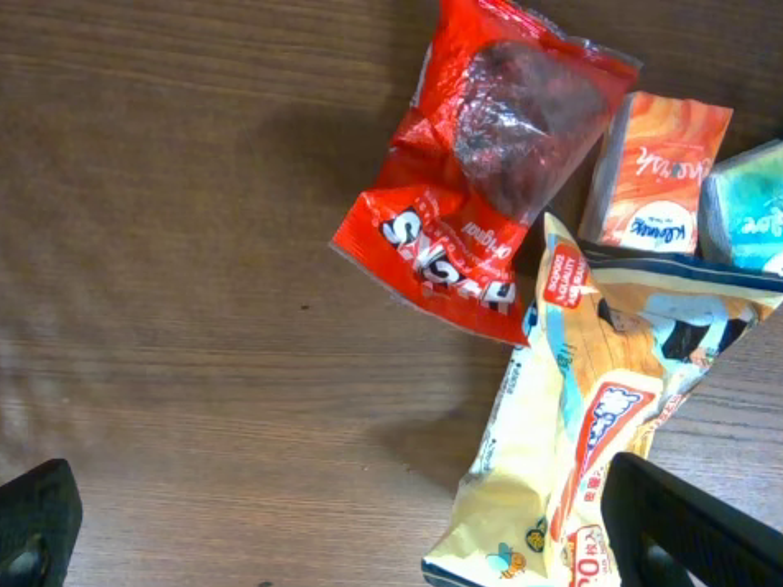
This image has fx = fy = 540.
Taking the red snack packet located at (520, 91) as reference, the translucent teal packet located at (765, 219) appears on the right side in the photo.
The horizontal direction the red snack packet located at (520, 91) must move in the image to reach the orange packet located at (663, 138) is right.
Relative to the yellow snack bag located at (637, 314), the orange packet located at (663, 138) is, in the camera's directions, 2.0 cm right, 8.4 cm up and 1.3 cm forward.
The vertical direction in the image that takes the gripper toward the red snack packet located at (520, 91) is up.
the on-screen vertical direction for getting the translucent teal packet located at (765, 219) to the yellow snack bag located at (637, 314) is down
